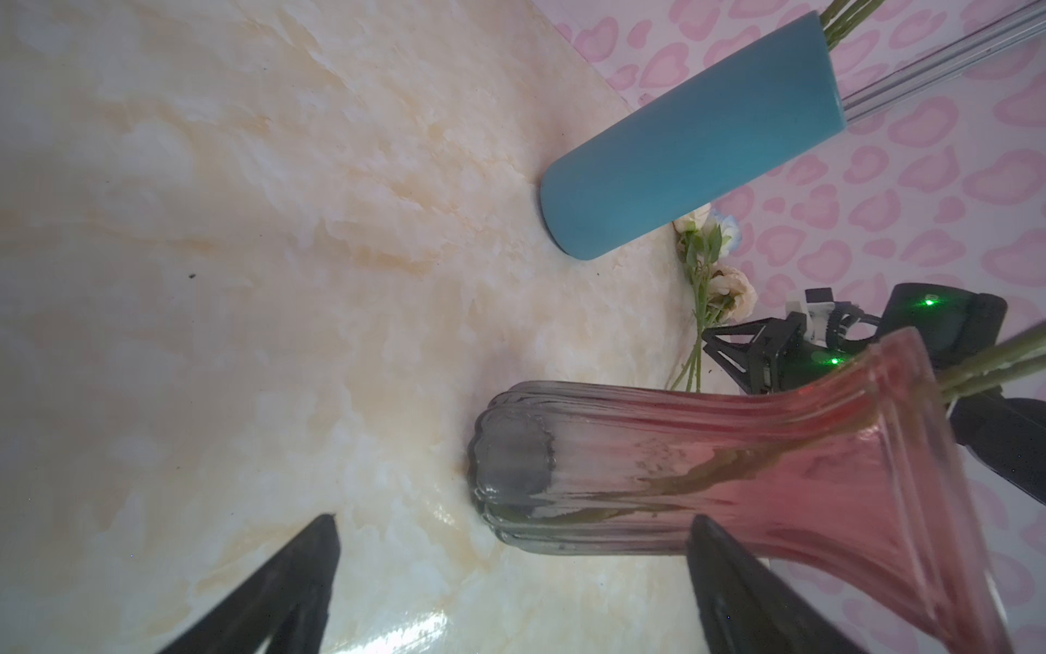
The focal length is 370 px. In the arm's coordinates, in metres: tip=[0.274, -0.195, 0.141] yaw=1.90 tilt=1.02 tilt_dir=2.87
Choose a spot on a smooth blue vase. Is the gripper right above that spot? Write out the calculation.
Smooth blue vase: at (760, 107)
Where the gripper would land: (326, 499)
Gap right in the image ~ 0.169 m
Gap up in the image ~ 0.214 m
Image right, in the arm's axes = (cos(yaw), sin(yaw)) = (cos(1.90), sin(1.90)) = (-0.323, 0.946)
Image up, in the arm's axes = (-sin(yaw), cos(yaw)) = (-0.946, -0.323)
Move = gap right * image right + gap up * image up = 0.169 * (-0.323, 0.946) + 0.214 * (-0.946, -0.323) = (-0.257, 0.091) m
Goal = tip + move = (0.274, -0.195) + (-0.257, 0.091) = (0.017, -0.104) m
Distance to move = sqrt((-0.257)**2 + 0.091**2) = 0.273 m
Lined up (within 0.02 m)? 0.273 >= 0.02, so no
